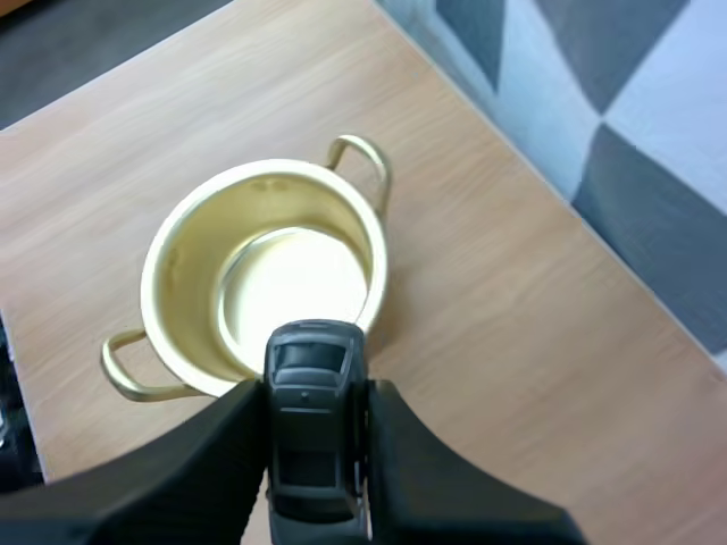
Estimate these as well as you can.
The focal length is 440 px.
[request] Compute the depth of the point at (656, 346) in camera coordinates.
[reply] 0.299 m.
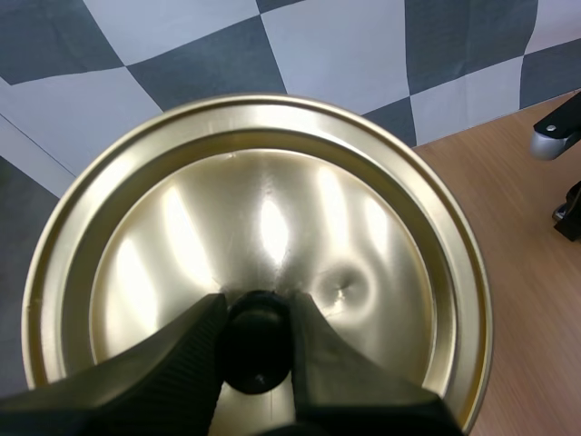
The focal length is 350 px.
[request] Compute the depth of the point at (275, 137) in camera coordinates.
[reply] 0.150 m.
